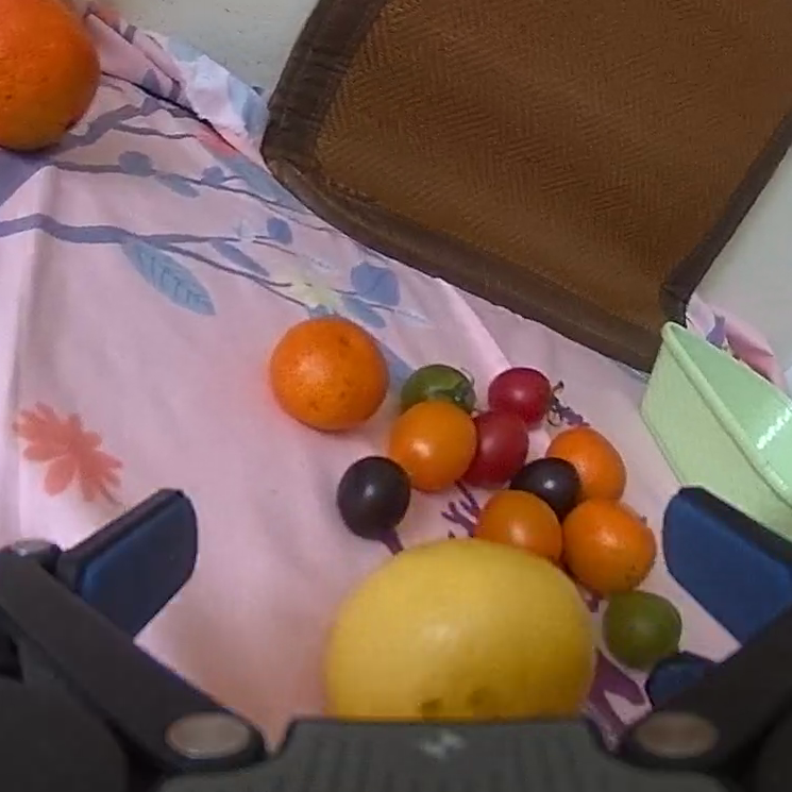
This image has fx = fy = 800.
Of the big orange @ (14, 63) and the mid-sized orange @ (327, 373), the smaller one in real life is the mid-sized orange.
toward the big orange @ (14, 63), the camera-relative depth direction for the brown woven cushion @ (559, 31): closer
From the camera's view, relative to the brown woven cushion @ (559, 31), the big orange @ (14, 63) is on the left.
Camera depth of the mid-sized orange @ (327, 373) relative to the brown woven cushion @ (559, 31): closer.
